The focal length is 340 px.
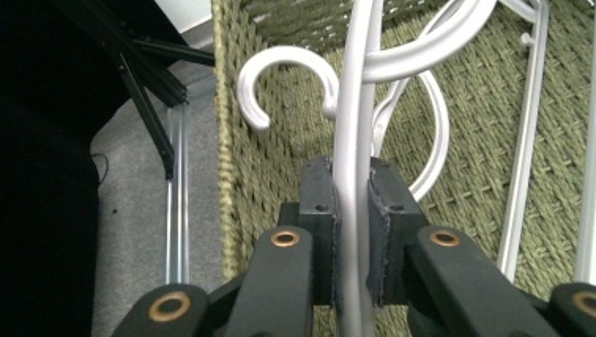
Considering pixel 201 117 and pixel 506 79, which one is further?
pixel 201 117

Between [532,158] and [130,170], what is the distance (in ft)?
4.39

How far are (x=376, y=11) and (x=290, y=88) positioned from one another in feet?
0.76

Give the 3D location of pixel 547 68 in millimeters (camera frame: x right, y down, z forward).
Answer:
(182, -73, 240)

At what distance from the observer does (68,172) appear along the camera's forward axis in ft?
3.79

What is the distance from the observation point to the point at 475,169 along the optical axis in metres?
0.23

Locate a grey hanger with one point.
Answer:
(355, 126)

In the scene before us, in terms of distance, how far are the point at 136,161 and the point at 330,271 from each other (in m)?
1.38

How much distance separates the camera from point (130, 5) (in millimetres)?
1064

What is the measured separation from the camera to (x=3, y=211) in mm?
917

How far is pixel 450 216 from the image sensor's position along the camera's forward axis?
0.22 m

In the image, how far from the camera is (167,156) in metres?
1.21

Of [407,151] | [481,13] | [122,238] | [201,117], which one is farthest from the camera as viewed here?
[201,117]

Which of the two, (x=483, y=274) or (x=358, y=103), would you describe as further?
(x=358, y=103)

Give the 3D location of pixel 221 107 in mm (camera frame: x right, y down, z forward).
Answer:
(-38, -31, 174)

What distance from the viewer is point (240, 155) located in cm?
17.0

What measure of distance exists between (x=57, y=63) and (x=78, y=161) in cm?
33.1

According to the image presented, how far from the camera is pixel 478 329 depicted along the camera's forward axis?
0.05 m
